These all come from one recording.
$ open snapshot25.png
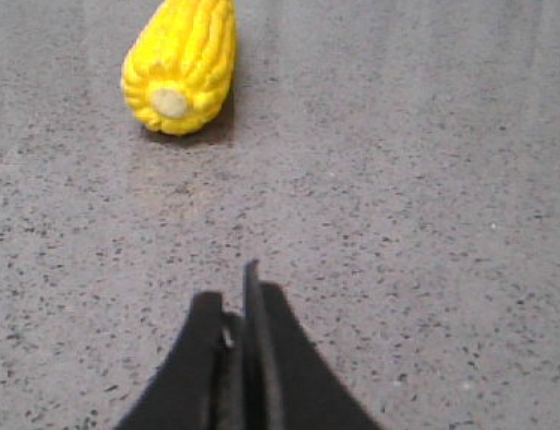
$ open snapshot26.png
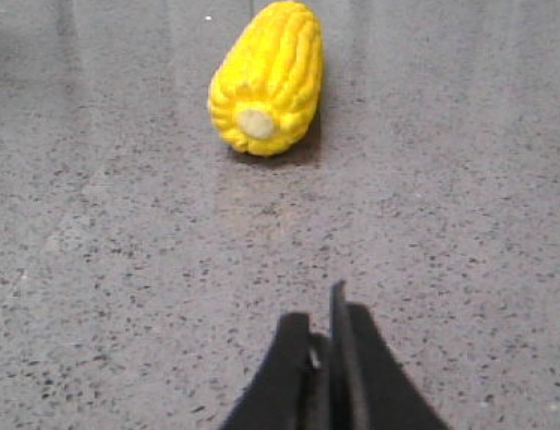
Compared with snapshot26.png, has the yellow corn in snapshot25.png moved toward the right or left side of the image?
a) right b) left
b) left
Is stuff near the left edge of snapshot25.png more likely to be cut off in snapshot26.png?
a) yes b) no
b) no
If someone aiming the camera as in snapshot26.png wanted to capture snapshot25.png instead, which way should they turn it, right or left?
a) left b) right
b) right
